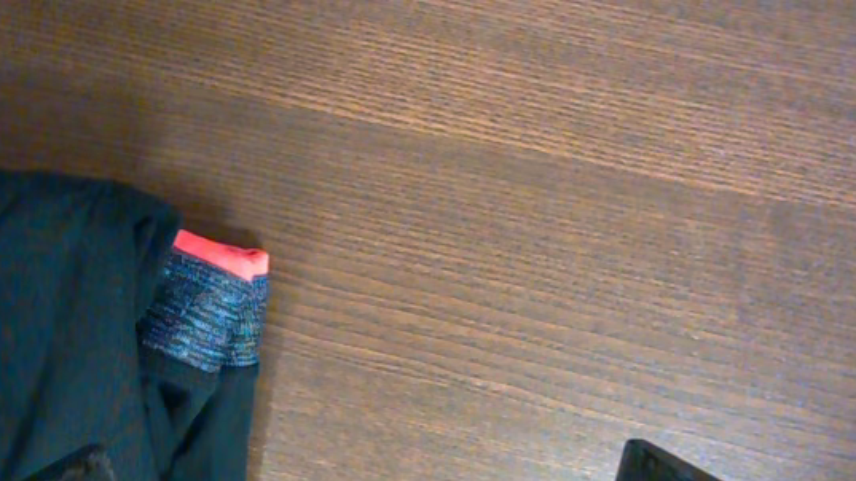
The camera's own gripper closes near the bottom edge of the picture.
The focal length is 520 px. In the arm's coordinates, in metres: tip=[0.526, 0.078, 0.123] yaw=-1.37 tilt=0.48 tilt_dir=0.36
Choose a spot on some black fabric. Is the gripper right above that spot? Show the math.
Black fabric: pixel (11, 260)
Where the gripper would land: (393, 371)
Gap right in the picture ≈ -0.133 m
Gap up in the picture ≈ 0.043 m
Picture right, in the arm's axes = (cos(yaw), sin(yaw)) = (cos(-1.37), sin(-1.37)) = (0.199, -0.980)
Picture up, in the arm's axes = (-sin(yaw), cos(yaw)) = (0.980, 0.199)
Move = gap right * picture right + gap up * picture up = -0.133 * (0.199, -0.980) + 0.043 * (0.980, 0.199) = (0.016, 0.139) m
Goal = tip + move = (0.526, 0.078) + (0.016, 0.139) = (0.542, 0.217) m
Distance to move = sqrt(0.016^2 + 0.139^2) = 0.140 m
Lined up (within 0.02 m)? 0.140 >= 0.02, so no
